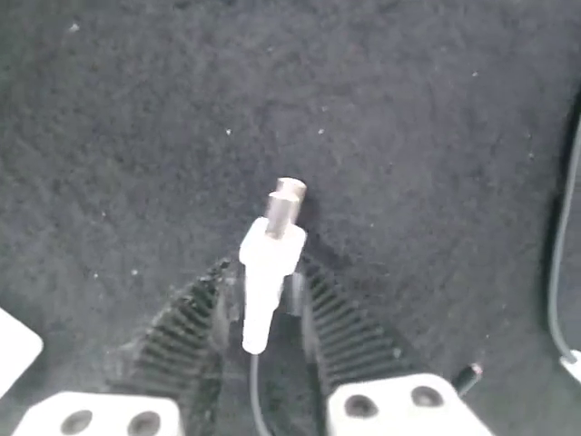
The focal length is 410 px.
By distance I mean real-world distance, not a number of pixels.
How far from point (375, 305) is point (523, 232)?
5.2 centimetres

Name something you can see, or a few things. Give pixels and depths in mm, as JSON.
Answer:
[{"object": "white two-prong plug", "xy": [270, 259], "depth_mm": 107}]

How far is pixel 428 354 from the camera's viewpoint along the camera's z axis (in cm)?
14.0

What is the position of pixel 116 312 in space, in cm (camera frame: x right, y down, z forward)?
(-5.1, 3.0, 12.5)

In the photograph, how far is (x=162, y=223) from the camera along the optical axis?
0.389ft

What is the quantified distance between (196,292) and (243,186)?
0.032 metres

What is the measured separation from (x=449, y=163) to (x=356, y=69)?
0.129ft

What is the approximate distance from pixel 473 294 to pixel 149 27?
0.408 feet

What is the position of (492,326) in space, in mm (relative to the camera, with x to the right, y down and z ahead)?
(70, 38, 139)

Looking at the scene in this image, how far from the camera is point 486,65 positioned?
0.115 meters

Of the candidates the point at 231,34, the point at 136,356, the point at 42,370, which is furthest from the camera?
the point at 42,370

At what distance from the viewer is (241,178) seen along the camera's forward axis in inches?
4.61

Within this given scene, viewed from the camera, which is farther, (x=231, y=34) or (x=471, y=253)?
(x=471, y=253)

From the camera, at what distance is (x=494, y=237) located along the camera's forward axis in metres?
0.130

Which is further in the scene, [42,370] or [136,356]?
[42,370]

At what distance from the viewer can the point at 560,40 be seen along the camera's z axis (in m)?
0.115

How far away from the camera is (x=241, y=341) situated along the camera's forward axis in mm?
132

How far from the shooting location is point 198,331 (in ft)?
0.306
